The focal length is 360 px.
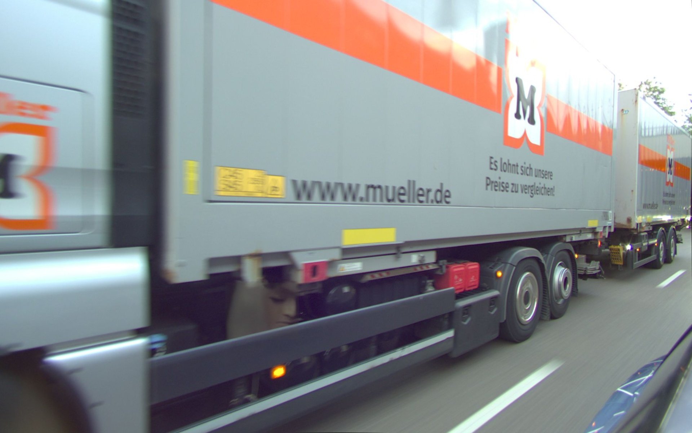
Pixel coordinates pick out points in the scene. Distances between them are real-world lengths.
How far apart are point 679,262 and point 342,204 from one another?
12.5 meters

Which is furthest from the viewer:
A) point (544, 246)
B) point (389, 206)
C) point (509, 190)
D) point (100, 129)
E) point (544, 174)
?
point (544, 246)

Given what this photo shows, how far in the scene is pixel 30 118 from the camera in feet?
4.21

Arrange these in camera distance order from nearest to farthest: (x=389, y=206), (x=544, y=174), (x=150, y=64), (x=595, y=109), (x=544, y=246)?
(x=150, y=64), (x=389, y=206), (x=544, y=174), (x=544, y=246), (x=595, y=109)

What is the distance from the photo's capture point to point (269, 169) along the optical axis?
1.87m

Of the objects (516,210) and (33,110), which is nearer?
(33,110)

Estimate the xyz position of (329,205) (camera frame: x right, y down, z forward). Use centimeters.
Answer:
(-8, -4, 219)

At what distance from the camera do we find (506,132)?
3663mm

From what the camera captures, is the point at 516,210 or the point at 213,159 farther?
the point at 516,210

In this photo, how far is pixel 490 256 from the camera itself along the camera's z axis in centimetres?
408

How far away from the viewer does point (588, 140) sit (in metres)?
5.38

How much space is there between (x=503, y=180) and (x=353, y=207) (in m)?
2.00

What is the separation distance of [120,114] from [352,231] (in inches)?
55.3

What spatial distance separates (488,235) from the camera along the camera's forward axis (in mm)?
3593

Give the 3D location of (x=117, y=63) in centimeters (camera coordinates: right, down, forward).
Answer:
(-96, -61, 153)

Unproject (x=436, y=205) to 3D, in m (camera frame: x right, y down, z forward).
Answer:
(0.78, -0.05, 2.92)

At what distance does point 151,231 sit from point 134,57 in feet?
2.50

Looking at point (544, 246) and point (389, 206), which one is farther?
point (544, 246)

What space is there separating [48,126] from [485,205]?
326 centimetres

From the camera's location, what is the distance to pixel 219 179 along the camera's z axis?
180 centimetres

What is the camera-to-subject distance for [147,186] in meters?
1.65

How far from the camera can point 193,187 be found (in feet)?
5.34

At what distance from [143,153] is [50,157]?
17.0 inches
